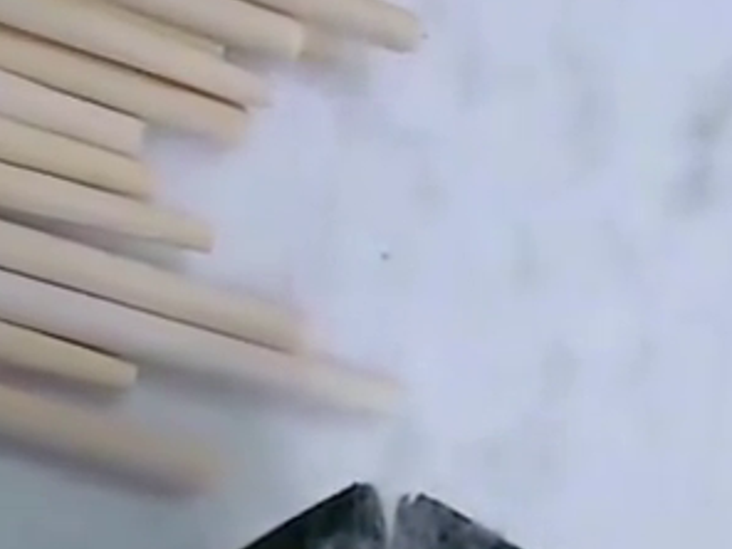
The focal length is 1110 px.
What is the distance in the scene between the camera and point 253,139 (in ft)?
0.518

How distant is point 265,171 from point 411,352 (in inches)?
1.25

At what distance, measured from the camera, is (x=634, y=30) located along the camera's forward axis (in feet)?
0.570

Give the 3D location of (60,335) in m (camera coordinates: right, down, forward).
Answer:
(-0.038, 0.008, 0.145)

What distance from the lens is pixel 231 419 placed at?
147 millimetres

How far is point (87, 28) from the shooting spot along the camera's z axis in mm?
152

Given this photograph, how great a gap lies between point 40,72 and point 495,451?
0.077 m

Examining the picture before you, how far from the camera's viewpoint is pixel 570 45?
17.1 cm

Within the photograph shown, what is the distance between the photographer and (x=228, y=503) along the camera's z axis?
144mm

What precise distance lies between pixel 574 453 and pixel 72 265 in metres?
0.072

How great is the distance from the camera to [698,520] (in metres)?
0.156

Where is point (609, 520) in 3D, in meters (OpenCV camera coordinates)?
(0.035, 0.035, 0.154)

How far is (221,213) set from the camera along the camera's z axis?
6.07 inches

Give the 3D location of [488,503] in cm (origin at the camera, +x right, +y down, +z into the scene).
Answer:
(1.7, 3.2, 15.1)

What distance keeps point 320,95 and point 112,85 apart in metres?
0.028

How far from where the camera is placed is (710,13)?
178 mm

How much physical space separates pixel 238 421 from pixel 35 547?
1.14 inches
